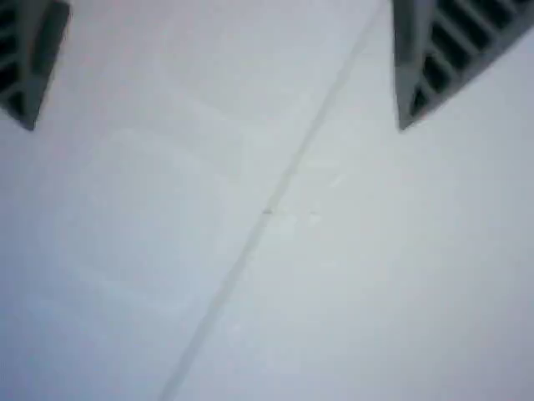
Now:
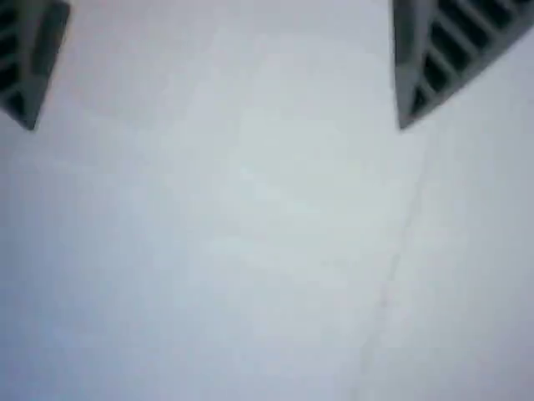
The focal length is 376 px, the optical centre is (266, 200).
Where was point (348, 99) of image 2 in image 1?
[398, 160]
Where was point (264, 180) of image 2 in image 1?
[310, 223]
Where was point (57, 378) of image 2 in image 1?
[82, 383]
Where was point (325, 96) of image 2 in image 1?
[377, 154]
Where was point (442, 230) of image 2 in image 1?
[474, 298]
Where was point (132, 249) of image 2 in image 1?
[176, 268]
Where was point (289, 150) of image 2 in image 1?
[337, 199]
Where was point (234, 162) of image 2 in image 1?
[284, 201]
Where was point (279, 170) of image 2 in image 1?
[325, 216]
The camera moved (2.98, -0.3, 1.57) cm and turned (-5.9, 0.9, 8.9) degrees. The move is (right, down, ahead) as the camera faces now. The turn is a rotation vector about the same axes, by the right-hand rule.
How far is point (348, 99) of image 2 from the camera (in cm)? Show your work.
In image 1: (398, 160)
Lens distortion: small
Corrected for the turn = (398, 160) rotated by (5.9, -0.9, -8.9) degrees = (383, 101)
Disparity in x = 383 - 348 = 35 px
Pixels from centre = 383 - 266 = 117 px
Depth = (focal length × move right - pixels from centre × move ahead) / disparity = (376 × 2.98 - 117 × 1.57) / 35 = (1120.48 - 183.69) / 35 = 936.79 / 35 = 26.8 cm
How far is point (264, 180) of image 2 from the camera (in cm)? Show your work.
In image 1: (310, 223)
Lens distortion: small
Corrected for the turn = (310, 223) rotated by (5.9, -0.9, -8.9) degrees = (304, 178)
Disparity in x = 304 - 264 = 40 px
Pixels from centre = 304 - 266 = 38 px
Depth = (focal length × move right - pixels from centre × move ahead) / disparity = (376 × 2.98 - 38 × 1.57) / 40 = (1120.48 - 59.66) / 40 = 1060.82 / 40 = 26.5 cm
